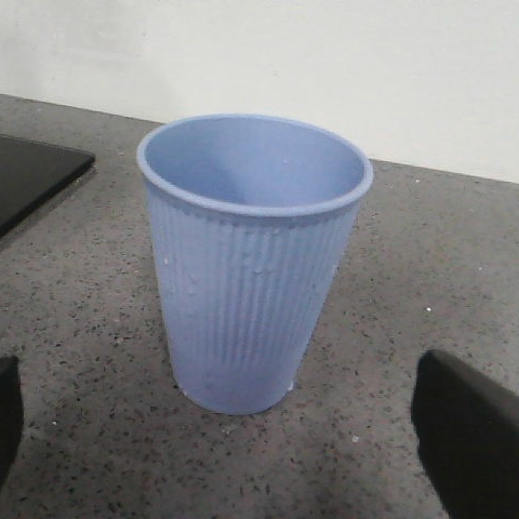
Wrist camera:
The axial distance from the jaws to the pale blue ribbed cup near (255, 195) is 12 cm.
In the camera picture, the jaws need to travel toward the pale blue ribbed cup near (255, 195) by going up.
The side of the gripper that the pale blue ribbed cup near (255, 195) is on is the right.
